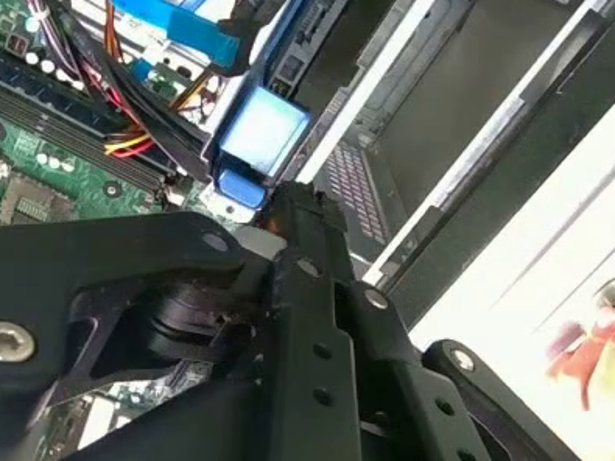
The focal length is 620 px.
Q1. Depth reading at the point at (189, 75), in inches? Number only.
A1. 13.9

Q2. Guess how far the point at (246, 52) is from the lens. (Unit: inches) Number only.
A2. 6.3

Q3. camera distance: the point at (49, 229) less than the point at (16, 425)?
A3. No

Q4. How far is the point at (449, 438) from where the picture was taken, in inches? Number only.
A4. 3.4

Q5. what is distance of the point at (234, 97) to the camera
(Unit: inches) Number only.
A5. 8.6

Q6. camera to the point at (391, 316) distance pls
(Unit: inches) Number only.
A6. 4.9

Q7. How far would I have to move to get from the point at (16, 425) to the point at (246, 52) in a straight line, in inches? Number only.
A7. 4.6

Q8. Let me check the distance from the point at (391, 316) to the point at (234, 97). (Unit: inches) Number only.
A8. 4.8

